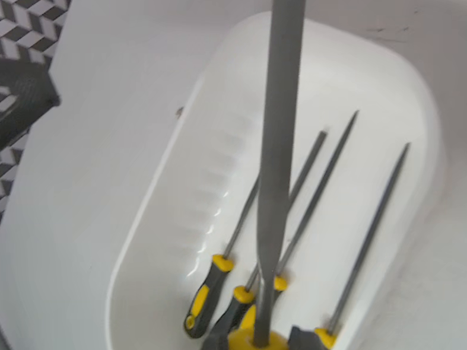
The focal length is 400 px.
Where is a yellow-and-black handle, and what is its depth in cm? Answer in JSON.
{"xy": [203, 304], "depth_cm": 28.7}
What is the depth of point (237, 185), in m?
0.30
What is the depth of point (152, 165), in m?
0.37
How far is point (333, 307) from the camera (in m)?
0.24
